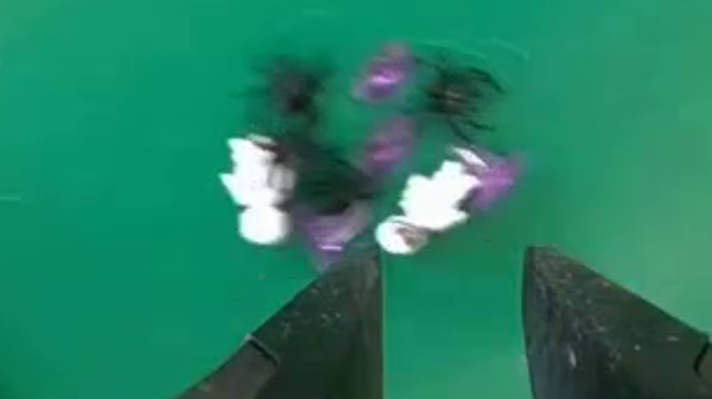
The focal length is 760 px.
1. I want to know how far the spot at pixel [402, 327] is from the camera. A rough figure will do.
0.26 m
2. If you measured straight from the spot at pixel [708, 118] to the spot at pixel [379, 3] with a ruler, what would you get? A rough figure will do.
0.12 m
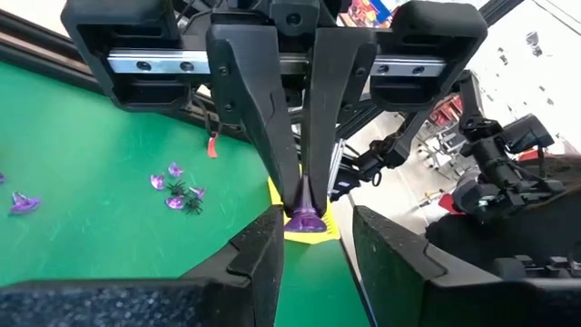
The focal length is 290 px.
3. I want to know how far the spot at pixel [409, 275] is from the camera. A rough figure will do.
0.07 m
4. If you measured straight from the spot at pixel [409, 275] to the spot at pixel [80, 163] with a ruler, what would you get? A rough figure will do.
0.39 m
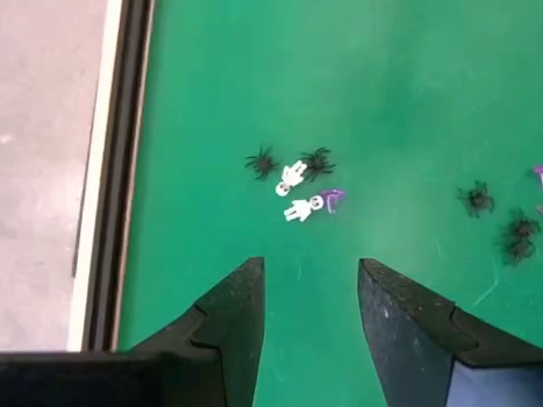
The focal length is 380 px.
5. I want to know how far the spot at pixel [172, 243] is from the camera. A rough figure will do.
0.35 m
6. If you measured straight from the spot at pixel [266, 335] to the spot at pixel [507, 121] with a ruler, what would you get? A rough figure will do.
0.29 m
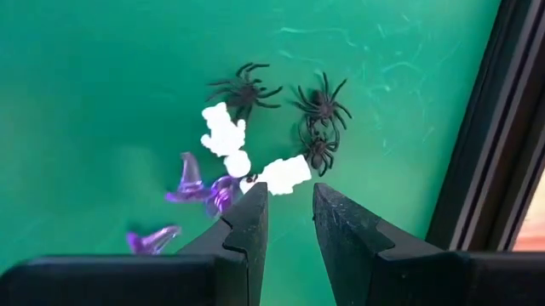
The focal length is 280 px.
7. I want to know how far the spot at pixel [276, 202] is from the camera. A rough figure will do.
0.15 m
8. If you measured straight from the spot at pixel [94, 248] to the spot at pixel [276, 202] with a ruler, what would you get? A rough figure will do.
0.09 m
